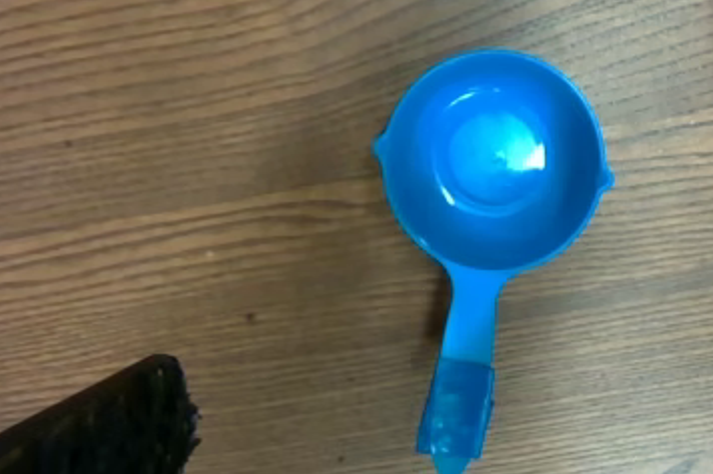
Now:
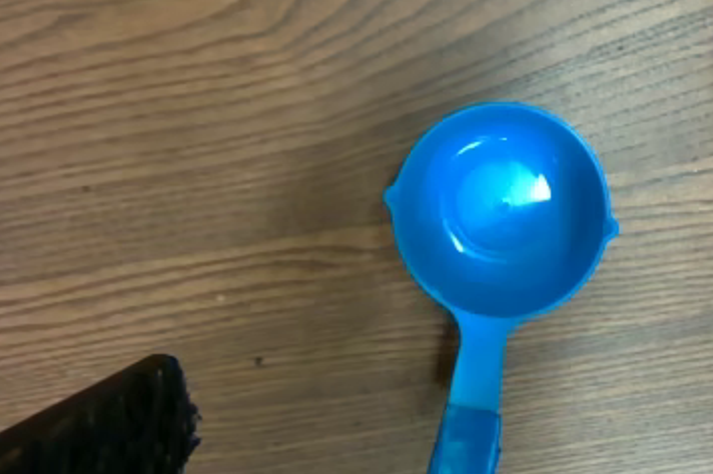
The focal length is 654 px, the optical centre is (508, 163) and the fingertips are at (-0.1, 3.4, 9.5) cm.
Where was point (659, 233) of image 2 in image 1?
[655, 186]
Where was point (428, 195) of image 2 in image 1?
[419, 148]
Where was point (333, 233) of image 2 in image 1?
[324, 187]
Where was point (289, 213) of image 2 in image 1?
[278, 167]
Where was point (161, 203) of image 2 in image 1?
[147, 157]
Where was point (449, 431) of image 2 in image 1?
[441, 383]
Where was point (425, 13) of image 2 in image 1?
out of view
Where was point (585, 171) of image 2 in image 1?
[580, 123]
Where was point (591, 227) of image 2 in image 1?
[585, 180]
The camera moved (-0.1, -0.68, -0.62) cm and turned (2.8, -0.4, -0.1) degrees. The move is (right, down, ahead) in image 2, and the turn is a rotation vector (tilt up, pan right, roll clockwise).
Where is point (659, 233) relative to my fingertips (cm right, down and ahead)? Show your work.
In image 1: (655, 186)
Lens distortion: small, but the shift is too small to rely on once the turn is undone
Depth ~ 30.7 cm
Right of the camera = (x - centre x) * depth / focal length = (659 - 508) * 30.7 / 654 = 7.1 cm
Down from the camera = (y - centre y) * depth / focal length = (233 - 163) * 30.7 / 654 = 3.3 cm
Offset = (right, down, depth) - fingertips = (7.1, 3.3, 30.7) - (-0.1, 3.4, 9.5) = (7.2, -0.1, 21.2) cm
Is that point where the fingertips would close? no
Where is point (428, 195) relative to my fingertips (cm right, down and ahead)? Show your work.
In image 1: (419, 148)
Lens distortion: small
With the camera's turn undone = (419, 148) rotated by (-2.8, 0.4, 0.1) degrees = (424, 180)
Parallax in y = 180 - 195 = -15 px
Pixels from centre = 180 - 163 = 17 px
Depth = (focal length * move down - pixels from centre * move ahead) / parallax = (654 * (-0.68) - 17 * (-0.62)) / (-15) = (-444.72 - (-10.54)) / (-15) = -434.18 / (-15) = 28.9 cm
Right of the camera = (x - centre x) * depth / focal length = (428 - 508) * 28.9 / 654 = -3.5 cm
Down from the camera = (y - centre y) * depth / focal length = (195 - 163) * 28.9 / 654 = 1.4 cm
Offset = (right, down, depth) - fingertips = (-3.5, 1.4, 28.9) - (-0.1, 3.4, 9.5) = (-3.4, -2.0, 19.4) cm
Is that point where the fingertips would close? no
